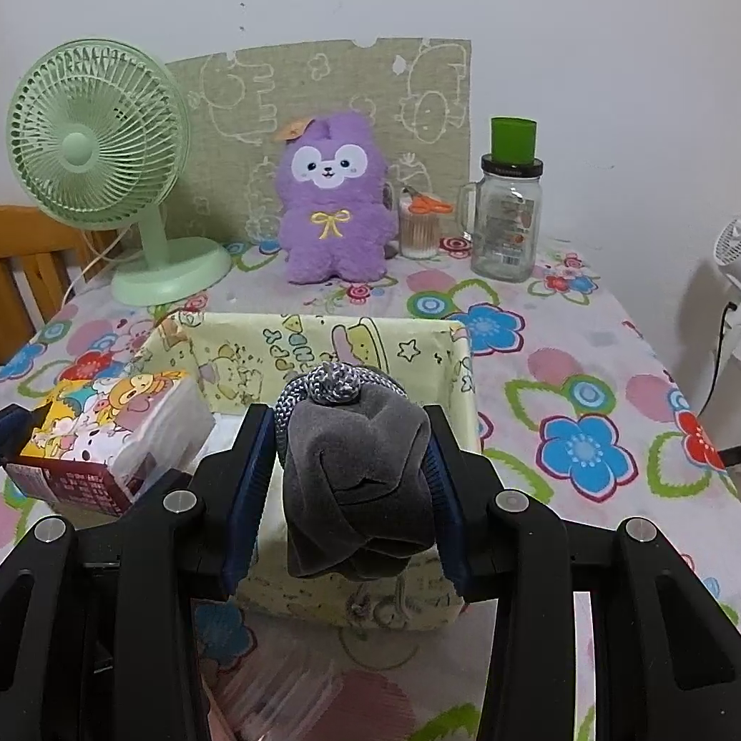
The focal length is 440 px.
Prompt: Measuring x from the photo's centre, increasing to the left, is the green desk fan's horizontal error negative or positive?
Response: Positive

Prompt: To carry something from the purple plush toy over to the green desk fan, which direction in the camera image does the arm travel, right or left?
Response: Left

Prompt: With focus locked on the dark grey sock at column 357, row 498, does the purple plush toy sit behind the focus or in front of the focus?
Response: Behind the focus

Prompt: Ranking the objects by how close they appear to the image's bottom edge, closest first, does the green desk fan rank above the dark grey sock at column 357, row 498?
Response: No

